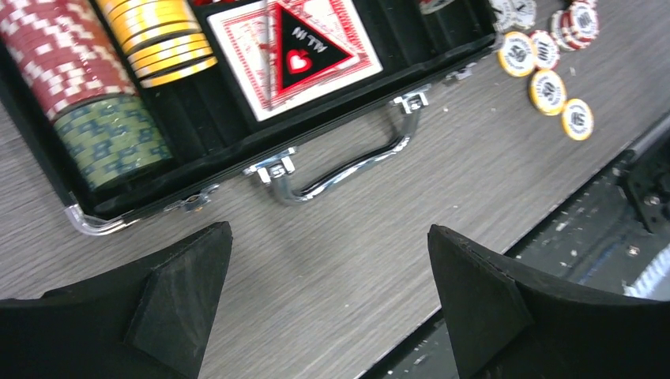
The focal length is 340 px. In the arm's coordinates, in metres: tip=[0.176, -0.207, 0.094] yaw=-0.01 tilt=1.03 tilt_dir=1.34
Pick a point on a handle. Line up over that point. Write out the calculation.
Handle: at (275, 169)
Going straight down, the gripper lands at: (288, 231)
Offset right in the picture: about -0.015 m
Offset up in the picture: about 0.035 m
Picture right, in the arm's axes = (cos(yaw), sin(yaw)) = (cos(-0.01), sin(-0.01)) = (1.000, -0.010)
Picture up, in the arm's axes = (-sin(yaw), cos(yaw)) = (0.010, 1.000)
Move = offset right * picture right + offset up * picture up = -0.015 * (1.000, -0.010) + 0.035 * (0.010, 1.000) = (-0.015, 0.035) m
Target = tip + move = (0.176, -0.207) + (-0.015, 0.035) = (0.161, -0.172) m
Length of the move = sqrt((-0.015)^2 + 0.035^2) = 0.038 m
Lined up already (within 0.02 m)? 0.038 >= 0.02, so no
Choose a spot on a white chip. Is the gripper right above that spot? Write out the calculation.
White chip: at (547, 58)
Going straight down, the gripper lands at: (288, 231)
Offset right in the picture: about 0.238 m
Offset up in the picture: about 0.158 m
Picture right, in the arm's axes = (cos(yaw), sin(yaw)) = (cos(-0.01), sin(-0.01)) = (1.000, -0.010)
Picture up, in the arm's axes = (-sin(yaw), cos(yaw)) = (0.010, 1.000)
Move = offset right * picture right + offset up * picture up = 0.238 * (1.000, -0.010) + 0.158 * (0.010, 1.000) = (0.240, 0.156) m
Target = tip + move = (0.176, -0.207) + (0.240, 0.156) = (0.416, -0.051) m
Length of the move = sqrt(0.240^2 + 0.156^2) = 0.286 m
Lined up (within 0.02 m)? 0.286 >= 0.02, so no
